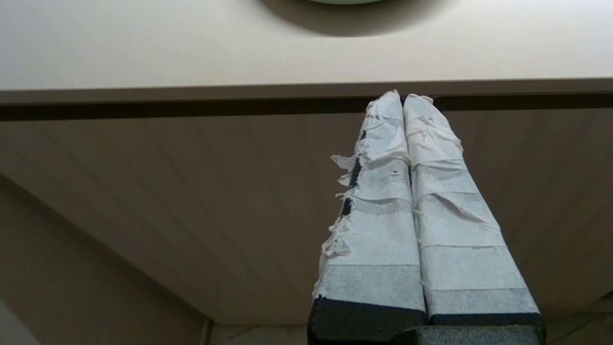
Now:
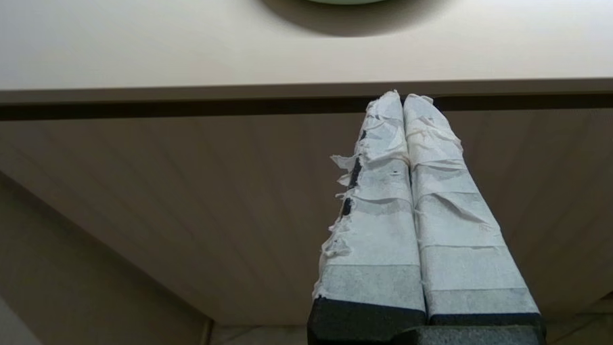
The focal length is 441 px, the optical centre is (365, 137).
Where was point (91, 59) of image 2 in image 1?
[90, 60]
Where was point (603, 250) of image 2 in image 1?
[603, 250]
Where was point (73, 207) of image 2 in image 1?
[72, 208]
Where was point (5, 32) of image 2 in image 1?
[3, 32]
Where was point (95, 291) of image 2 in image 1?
[94, 292]
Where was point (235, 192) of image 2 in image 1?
[235, 192]
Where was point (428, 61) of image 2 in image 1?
[428, 61]
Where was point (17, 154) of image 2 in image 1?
[16, 154]
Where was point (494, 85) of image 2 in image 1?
[494, 85]
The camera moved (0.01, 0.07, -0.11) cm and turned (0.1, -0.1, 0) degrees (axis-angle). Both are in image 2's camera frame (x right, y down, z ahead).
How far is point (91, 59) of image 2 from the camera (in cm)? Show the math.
Match in image 1: (90, 60)
Lens distortion: small
With the camera's turn undone = (90, 60) rotated by (-0.1, 0.1, 0) degrees = (91, 61)
Shift in y = 61 - 59 = 2 px, too small to triangulate
Estimated depth ~ 32.8 cm
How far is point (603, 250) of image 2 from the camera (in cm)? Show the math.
Match in image 1: (603, 250)
Lens distortion: small
With the camera's turn undone = (603, 250) rotated by (-0.1, 0.1, 0) degrees = (604, 251)
Shift in x = 604 - 603 = 1 px, too small to triangulate
Estimated depth ~ 63.0 cm
